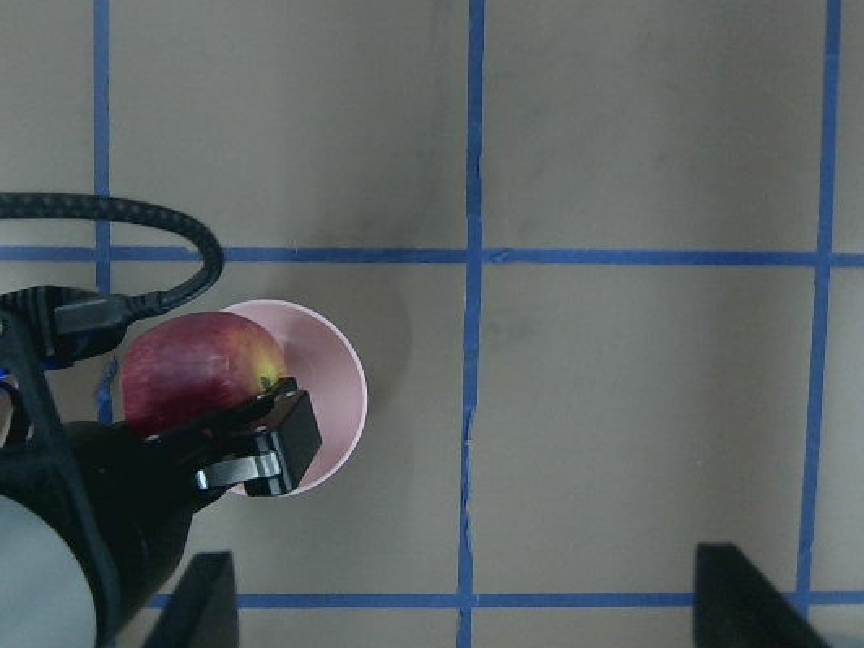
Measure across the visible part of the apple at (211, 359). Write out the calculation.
Actual size ≈ 7.6 cm
Edge pixels: (122, 390), (273, 338)
Size in the image = √((273 − 122)² + (390 − 338)²) = 160 px
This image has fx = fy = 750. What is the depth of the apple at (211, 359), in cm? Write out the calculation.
Depth = focal length × actual size ÷ size in the image = 750 × 7.6 ÷ 160 = 35.6 cm
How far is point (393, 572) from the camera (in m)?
0.51
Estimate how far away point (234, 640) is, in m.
0.14
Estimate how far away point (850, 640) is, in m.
0.52
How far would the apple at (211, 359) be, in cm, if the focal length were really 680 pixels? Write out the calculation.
Depth = focal length × actual size ÷ size in the image = 680 × 7.6 ÷ 160 = 32.3 cm
